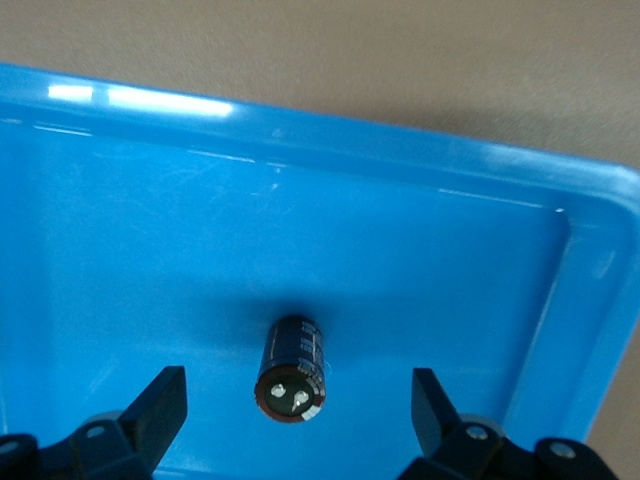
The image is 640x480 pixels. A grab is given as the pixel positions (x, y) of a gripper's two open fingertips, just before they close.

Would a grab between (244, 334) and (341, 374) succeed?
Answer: Yes

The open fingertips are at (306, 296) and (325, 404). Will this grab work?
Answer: Yes

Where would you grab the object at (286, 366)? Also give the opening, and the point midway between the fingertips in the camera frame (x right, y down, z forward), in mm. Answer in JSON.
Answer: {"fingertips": [[241, 351], [347, 360]], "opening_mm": 53, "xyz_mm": [-14, 55, 192]}

